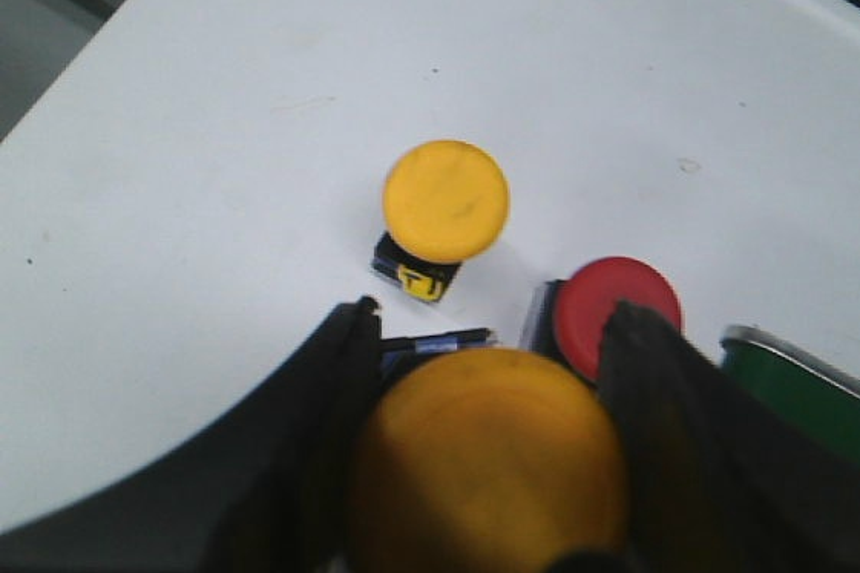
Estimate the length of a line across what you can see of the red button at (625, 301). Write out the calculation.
Actual size ≈ 3.7 cm
Endpoints: (559, 341), (664, 278)
Size in the image = √((664 − 559)² + (341 − 278)²) = 122 px
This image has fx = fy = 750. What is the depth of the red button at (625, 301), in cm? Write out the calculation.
Distance from the camera = focal length × actual size / size in the image = 750 × 3.7 / 122 = 22.7 cm
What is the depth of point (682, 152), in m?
0.32
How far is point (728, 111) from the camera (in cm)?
32.9
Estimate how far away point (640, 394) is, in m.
0.10
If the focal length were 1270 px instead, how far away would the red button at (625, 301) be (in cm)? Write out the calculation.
Distance from the camera = focal length × actual size / size in the image = 1270 × 3.7 / 122 = 38.5 cm
